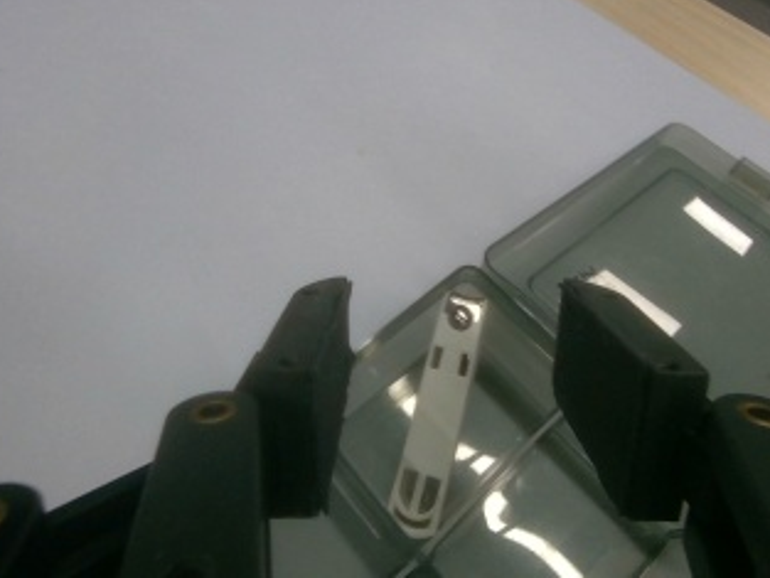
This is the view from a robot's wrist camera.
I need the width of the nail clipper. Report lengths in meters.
0.014 m.
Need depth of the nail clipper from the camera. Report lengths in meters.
0.156 m.
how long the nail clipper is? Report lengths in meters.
0.072 m.
